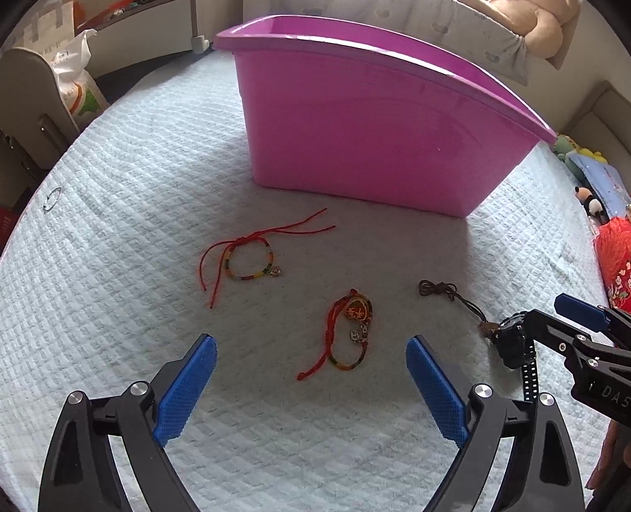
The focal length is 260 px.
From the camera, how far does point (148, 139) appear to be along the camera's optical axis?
1.096 ft

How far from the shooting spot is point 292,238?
0.867ft

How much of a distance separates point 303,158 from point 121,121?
0.460 meters

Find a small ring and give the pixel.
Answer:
(52, 197)

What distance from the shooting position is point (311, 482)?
143 millimetres

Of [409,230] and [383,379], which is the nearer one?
[383,379]

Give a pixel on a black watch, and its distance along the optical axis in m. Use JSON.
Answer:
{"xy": [510, 343], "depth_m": 0.196}

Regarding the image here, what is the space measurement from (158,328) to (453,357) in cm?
28.4

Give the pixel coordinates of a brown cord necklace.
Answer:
(448, 292)

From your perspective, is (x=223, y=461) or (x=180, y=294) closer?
(x=223, y=461)

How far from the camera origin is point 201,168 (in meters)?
0.305

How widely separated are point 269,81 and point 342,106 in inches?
2.55

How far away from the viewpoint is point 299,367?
198 millimetres

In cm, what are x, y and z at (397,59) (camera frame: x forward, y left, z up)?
(13.3, -5.8, 14.0)

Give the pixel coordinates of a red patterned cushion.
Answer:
[619,255]

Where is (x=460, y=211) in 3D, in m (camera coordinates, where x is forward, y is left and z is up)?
(0.305, -0.197, 0.063)

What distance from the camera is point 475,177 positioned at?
0.794 feet

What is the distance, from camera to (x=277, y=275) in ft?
0.788

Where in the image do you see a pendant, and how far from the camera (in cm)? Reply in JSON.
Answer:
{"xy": [357, 310], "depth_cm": 22.4}

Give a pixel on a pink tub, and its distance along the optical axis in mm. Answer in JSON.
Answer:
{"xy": [374, 147], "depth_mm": 227}

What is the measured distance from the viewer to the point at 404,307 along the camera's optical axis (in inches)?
9.33

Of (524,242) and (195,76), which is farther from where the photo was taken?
(195,76)

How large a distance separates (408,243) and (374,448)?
21.7cm
